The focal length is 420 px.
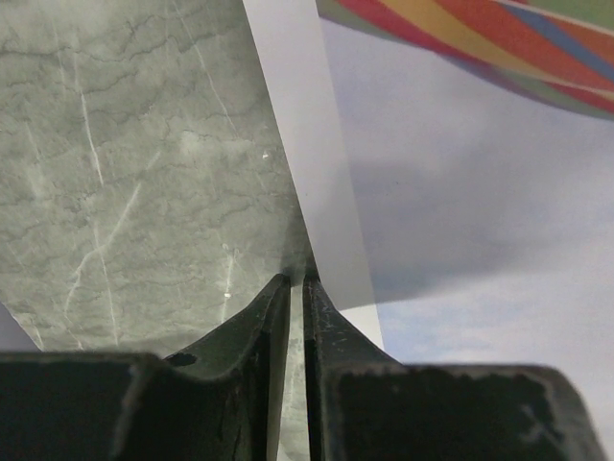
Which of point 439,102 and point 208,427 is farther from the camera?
point 439,102

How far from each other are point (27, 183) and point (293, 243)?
100 millimetres

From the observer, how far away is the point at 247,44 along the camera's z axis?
10.6 centimetres

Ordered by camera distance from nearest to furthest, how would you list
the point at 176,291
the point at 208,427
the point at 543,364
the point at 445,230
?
the point at 208,427
the point at 445,230
the point at 543,364
the point at 176,291

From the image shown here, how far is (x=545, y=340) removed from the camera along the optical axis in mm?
140

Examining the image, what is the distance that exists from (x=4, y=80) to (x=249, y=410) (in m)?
0.129

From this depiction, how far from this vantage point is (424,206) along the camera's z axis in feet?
0.393

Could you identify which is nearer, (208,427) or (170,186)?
(208,427)

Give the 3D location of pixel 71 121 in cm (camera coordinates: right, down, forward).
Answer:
(-7.5, -3.5, 13.1)

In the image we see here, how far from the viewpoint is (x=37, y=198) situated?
6.10 inches

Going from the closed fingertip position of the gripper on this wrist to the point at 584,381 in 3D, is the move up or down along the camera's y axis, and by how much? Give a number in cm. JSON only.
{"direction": "down", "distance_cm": 3.7}

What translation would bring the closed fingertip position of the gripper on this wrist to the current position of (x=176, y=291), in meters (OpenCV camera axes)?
(-0.049, 0.006, 0.020)

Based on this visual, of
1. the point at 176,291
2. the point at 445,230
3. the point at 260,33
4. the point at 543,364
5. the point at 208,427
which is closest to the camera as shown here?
the point at 208,427

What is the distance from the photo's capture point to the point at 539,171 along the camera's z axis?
10.7 centimetres

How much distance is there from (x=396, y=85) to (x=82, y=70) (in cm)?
9.0

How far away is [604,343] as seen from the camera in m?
0.135

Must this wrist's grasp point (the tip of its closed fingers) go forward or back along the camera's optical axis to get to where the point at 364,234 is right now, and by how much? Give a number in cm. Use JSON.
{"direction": "back", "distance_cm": 2.0}

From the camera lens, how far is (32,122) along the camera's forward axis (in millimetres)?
135

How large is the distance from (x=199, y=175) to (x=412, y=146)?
0.067 metres

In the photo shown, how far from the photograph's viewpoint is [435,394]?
0.032 metres

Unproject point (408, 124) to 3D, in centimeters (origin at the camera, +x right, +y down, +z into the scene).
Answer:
(2.6, -2.7, 10.7)

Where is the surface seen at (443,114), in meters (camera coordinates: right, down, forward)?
(0.034, -0.029, 0.104)

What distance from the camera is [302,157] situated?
119 mm

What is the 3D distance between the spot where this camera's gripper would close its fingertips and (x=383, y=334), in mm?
38

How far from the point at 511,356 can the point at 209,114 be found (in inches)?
5.18

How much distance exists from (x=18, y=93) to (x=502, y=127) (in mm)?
143
